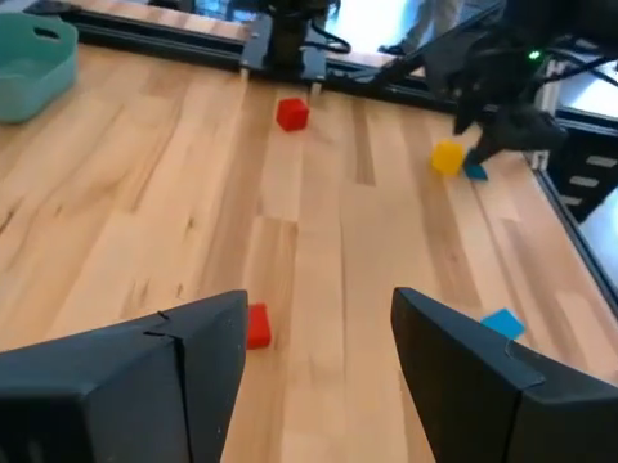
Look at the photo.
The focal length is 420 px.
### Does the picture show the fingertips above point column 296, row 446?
yes

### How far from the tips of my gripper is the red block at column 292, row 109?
roughly 17.7 inches

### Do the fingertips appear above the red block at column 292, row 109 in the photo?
no

